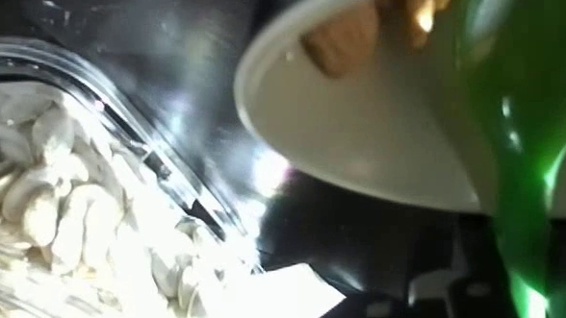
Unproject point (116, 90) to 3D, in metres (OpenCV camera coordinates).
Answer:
(-0.051, -0.021, 0.234)

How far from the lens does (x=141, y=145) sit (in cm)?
24.9

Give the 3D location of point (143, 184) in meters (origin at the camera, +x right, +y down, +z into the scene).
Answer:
(-0.047, 0.009, 0.254)

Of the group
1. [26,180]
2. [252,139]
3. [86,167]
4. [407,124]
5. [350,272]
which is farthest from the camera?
[350,272]

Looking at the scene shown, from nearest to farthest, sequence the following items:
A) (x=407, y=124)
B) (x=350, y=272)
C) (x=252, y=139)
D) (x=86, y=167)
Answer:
(x=407, y=124) → (x=86, y=167) → (x=252, y=139) → (x=350, y=272)

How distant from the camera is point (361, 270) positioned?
1.069ft

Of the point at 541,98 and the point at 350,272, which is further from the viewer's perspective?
the point at 350,272

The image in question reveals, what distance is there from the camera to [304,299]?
1.115ft

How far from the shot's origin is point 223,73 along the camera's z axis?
22.0 cm

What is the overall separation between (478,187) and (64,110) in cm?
13.2

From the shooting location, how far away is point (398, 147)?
0.159 m

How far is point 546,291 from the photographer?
15.1cm

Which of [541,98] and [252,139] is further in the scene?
[252,139]

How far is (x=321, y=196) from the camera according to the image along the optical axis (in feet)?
0.898

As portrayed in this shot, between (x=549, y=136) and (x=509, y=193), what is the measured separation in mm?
15

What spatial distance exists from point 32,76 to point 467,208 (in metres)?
0.138

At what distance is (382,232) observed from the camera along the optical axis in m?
0.292

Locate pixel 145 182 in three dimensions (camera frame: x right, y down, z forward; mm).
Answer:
(-46, 8, 255)

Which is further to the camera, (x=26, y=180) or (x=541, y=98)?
(x=26, y=180)

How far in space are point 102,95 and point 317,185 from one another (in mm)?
83

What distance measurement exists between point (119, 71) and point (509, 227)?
0.133 metres

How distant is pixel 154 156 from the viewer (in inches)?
10.01
